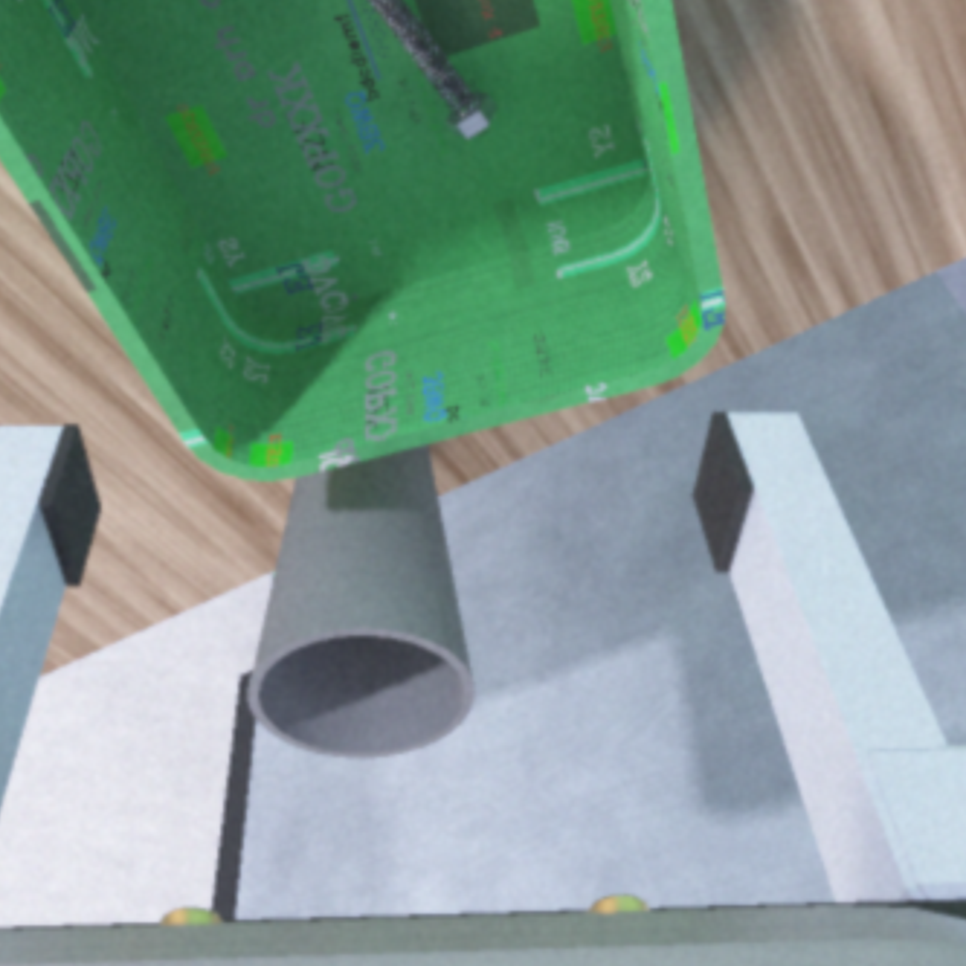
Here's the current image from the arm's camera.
How far do the fingertips need to slide left or right to match up with the bolt? -> 1.0 centimetres to the right
I'm aiming for the bin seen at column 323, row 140: left or right from here? -> Left
left or right for the cup -> Left
Would moving the gripper 9 centimetres in its pointing direction leave it still before the bin? -> Yes
